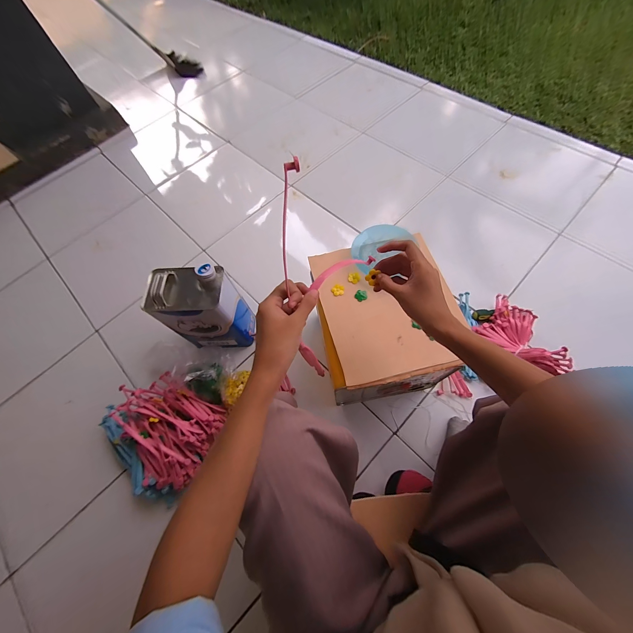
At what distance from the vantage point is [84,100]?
3.554ft

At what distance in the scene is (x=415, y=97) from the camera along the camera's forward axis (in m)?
1.19

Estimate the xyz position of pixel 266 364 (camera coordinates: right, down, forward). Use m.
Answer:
(-0.051, 0.049, 0.278)

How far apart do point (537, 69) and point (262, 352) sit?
7.359 ft

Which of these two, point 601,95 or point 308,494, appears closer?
point 308,494

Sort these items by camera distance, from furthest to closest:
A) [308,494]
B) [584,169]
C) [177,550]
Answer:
[584,169], [308,494], [177,550]

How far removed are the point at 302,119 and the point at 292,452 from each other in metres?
1.22

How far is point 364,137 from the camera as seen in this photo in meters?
1.06

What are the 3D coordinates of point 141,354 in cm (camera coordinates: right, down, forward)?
(-48.2, 10.4, 75.7)

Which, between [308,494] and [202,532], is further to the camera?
[308,494]

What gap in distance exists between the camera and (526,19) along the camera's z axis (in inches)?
66.13

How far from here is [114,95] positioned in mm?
1266

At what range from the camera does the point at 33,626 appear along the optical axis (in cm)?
53.0

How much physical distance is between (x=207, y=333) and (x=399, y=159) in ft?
3.09

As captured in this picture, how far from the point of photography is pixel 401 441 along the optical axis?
629 mm

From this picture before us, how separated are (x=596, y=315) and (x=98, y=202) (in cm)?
172.8

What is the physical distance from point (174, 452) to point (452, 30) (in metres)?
2.60

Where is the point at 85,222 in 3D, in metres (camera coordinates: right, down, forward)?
(-0.825, -0.334, 0.980)

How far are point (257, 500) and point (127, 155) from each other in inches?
61.34

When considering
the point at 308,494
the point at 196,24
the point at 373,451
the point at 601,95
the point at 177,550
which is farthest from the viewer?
the point at 196,24

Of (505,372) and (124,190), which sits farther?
(124,190)

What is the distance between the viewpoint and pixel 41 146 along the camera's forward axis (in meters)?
1.04

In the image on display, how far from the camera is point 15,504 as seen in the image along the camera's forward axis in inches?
24.97
